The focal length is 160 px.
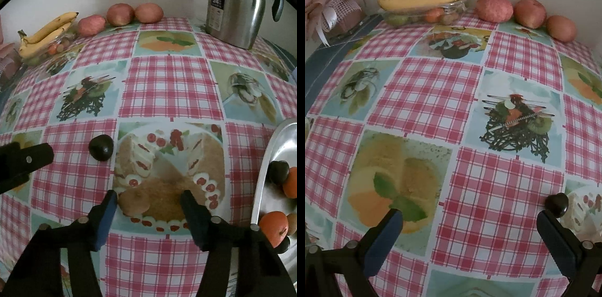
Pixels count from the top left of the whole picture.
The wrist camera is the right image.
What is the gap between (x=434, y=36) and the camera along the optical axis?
0.237 meters

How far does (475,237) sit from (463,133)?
10.6cm

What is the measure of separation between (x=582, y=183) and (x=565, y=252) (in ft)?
0.437

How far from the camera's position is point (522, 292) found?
0.107m

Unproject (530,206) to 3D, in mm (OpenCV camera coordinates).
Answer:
(77, 58, 141)

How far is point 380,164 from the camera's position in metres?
0.164

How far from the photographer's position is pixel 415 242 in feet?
0.441

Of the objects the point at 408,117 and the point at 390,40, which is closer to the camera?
the point at 408,117

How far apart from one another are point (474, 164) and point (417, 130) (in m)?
0.073

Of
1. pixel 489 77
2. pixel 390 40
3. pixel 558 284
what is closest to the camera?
pixel 558 284

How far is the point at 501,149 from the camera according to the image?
0.534 ft

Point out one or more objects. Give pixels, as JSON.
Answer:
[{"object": "pink ornament", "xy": [321, 6]}]

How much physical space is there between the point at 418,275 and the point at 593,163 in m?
0.247

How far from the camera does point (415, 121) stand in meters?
0.179

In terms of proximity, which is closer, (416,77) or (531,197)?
(531,197)

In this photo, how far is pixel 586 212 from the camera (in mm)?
132

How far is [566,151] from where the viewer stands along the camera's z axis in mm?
158

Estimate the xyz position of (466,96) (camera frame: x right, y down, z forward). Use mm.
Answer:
(15, -63, 188)
